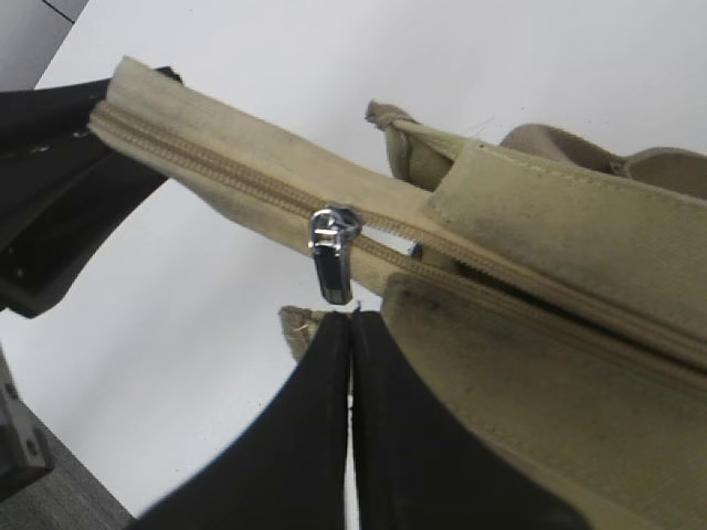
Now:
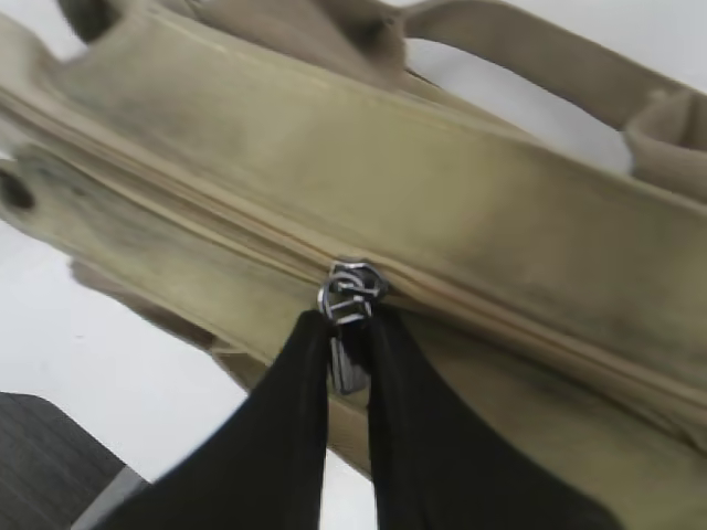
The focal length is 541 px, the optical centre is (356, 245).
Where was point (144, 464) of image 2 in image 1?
out of view
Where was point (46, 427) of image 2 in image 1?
out of view
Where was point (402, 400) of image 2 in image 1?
on the gripper
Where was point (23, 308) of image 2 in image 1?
[204, 446]
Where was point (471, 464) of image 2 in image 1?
on the gripper
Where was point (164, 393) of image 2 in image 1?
out of view
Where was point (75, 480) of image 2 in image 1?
out of view
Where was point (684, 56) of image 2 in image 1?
out of view
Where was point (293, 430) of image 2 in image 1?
on the gripper
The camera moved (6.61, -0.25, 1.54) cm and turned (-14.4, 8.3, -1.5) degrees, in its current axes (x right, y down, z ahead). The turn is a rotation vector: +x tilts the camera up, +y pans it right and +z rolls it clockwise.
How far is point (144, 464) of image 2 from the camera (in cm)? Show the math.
Match in image 1: out of view, so can't triangulate
Depth by eye ≈ 38.9 cm
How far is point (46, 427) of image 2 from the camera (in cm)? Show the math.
Match in image 1: out of view, so can't triangulate
Depth by eye ≈ 130.7 cm
